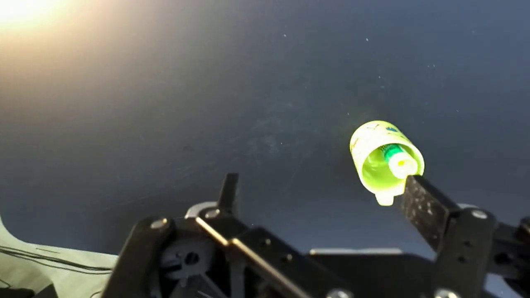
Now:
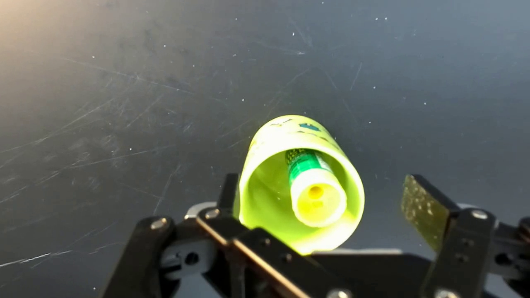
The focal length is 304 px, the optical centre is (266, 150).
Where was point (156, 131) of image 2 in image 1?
[297, 133]
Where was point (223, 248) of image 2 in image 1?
on the gripper
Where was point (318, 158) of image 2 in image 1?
[400, 147]
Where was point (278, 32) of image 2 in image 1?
[370, 76]
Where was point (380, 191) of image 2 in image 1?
[429, 163]
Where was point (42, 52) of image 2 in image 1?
[239, 93]
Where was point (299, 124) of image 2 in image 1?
[386, 128]
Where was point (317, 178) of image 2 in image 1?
[402, 157]
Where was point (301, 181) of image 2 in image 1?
[394, 159]
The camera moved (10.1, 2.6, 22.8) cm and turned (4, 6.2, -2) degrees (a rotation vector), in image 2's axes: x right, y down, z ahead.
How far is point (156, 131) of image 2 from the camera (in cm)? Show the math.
In image 1: (297, 133)
Lens distortion: small
Corrected for the turn = (297, 133) rotated by (-4, -6.2, 2) degrees = (264, 155)
Parallax in x = 264 - 156 = 108 px
Pixels from centre = 264 - 266 = -2 px
Depth = (focal length · move right - pixels from centre · move ahead) / parallax = (304 · 10.1 - (-2) · 22.8) / 108 = (3070.4 - (-45.6)) / 108 = 3116 / 108 = 28.9 cm
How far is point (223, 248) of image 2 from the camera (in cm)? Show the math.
In image 1: it moves with the camera, so can't triangulate
Depth ≈ 9.9 cm
